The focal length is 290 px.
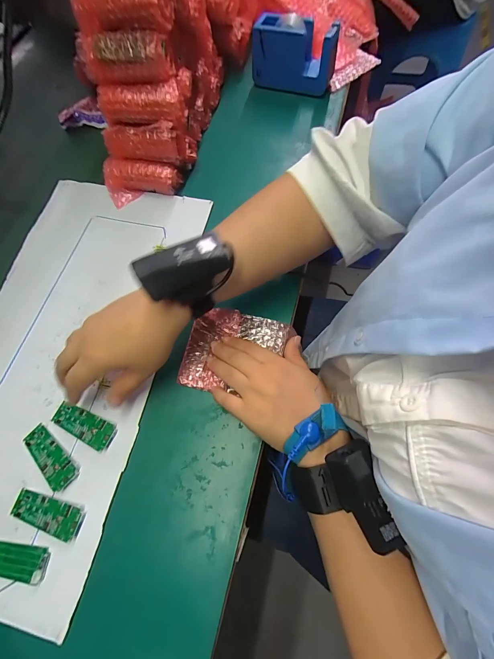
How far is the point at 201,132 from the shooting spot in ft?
1.524

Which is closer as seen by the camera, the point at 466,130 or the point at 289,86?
the point at 466,130

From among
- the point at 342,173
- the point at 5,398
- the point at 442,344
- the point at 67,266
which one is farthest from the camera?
the point at 67,266

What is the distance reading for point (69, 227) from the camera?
1.371 ft

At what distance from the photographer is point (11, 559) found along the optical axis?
269 millimetres

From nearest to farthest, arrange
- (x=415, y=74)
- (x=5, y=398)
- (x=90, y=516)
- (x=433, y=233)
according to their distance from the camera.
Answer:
1. (x=433, y=233)
2. (x=90, y=516)
3. (x=5, y=398)
4. (x=415, y=74)

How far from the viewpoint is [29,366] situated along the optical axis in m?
0.343

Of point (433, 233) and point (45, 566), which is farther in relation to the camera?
point (45, 566)

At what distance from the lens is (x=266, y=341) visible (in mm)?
338

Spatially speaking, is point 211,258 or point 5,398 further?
point 5,398

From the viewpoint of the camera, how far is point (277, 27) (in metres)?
0.445

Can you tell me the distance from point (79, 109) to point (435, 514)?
724 mm

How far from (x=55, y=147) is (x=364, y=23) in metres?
0.602

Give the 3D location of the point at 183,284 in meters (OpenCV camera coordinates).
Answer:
(-0.049, -0.035, 0.227)

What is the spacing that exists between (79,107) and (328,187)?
0.527 metres

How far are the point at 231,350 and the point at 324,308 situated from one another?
0.276 metres

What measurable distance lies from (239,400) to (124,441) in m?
0.133

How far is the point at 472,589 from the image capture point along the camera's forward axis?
125 mm

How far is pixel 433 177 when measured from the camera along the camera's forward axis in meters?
0.210

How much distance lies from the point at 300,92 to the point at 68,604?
0.734 m

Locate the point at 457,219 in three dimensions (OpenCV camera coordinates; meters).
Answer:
(0.116, -0.060, 0.159)

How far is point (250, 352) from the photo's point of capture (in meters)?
0.303

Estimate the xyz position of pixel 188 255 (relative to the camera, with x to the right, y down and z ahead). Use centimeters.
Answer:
(-4.3, -5.5, 21.6)
